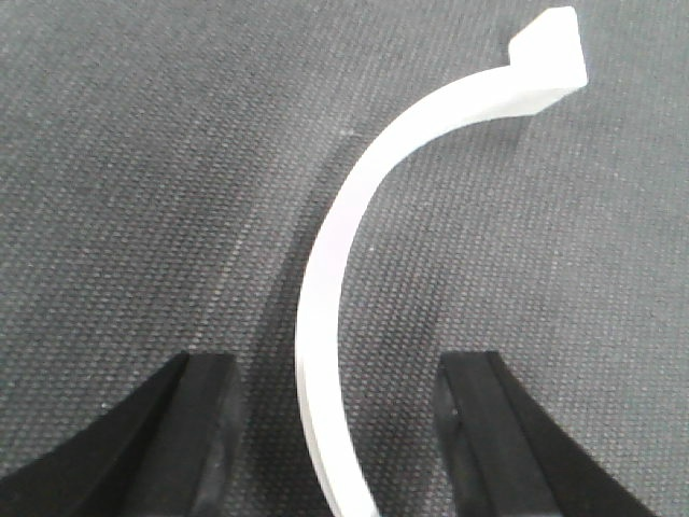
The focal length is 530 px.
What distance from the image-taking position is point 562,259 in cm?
16.3

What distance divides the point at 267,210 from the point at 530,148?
87 mm

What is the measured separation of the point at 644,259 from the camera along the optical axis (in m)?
0.169

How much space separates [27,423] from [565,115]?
17.6 centimetres

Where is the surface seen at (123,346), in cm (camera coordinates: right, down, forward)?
(-5.0, 2.7, 13.0)

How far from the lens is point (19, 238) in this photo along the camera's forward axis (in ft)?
0.432

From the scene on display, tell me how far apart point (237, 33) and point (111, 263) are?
2.98 inches

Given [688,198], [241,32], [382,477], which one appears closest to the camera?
[382,477]

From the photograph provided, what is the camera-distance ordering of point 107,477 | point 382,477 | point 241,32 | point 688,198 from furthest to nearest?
point 688,198 > point 241,32 > point 382,477 > point 107,477

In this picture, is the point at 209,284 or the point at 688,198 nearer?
the point at 209,284

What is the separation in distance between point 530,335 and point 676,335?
50 millimetres

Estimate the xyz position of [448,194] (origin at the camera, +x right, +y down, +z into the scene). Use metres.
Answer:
(0.035, -0.012, 0.160)

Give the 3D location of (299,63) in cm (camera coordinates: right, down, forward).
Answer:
(-0.9, -5.1, 16.1)

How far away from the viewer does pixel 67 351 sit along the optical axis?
127mm

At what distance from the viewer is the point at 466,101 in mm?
145

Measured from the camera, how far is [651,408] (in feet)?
0.513

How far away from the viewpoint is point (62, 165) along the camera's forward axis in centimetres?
13.8

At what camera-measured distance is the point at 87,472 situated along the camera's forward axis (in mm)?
70

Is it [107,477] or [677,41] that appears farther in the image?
[677,41]

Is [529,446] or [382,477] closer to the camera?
[529,446]

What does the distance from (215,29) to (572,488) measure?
0.143 meters

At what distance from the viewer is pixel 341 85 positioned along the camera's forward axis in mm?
162

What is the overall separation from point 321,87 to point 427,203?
47 mm
